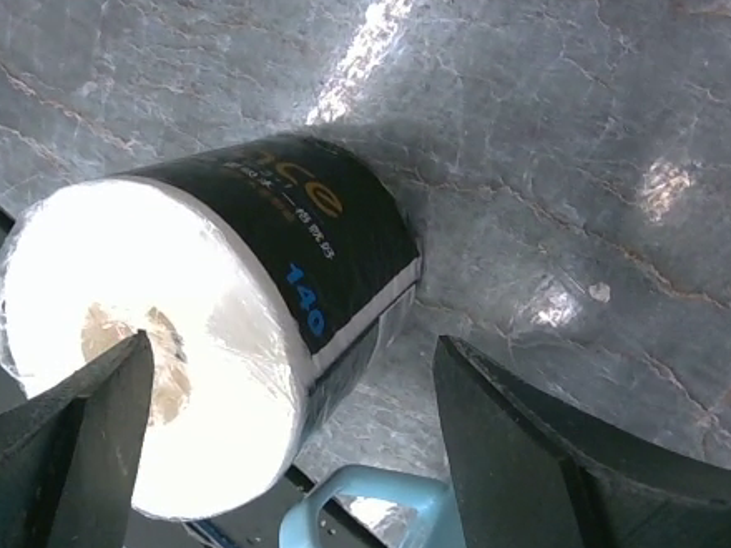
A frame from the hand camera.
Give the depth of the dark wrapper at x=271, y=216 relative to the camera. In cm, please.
17.2 cm from the camera.
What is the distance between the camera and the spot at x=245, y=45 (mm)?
I'd estimate 247 mm.
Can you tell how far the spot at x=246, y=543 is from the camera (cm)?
The camera is 32.0 cm from the spot at x=246, y=543.
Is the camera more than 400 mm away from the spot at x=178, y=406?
no
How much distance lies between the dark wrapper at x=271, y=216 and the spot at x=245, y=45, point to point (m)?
Just about 0.107 m.
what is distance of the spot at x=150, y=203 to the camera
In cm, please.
Close to 15.6 cm.
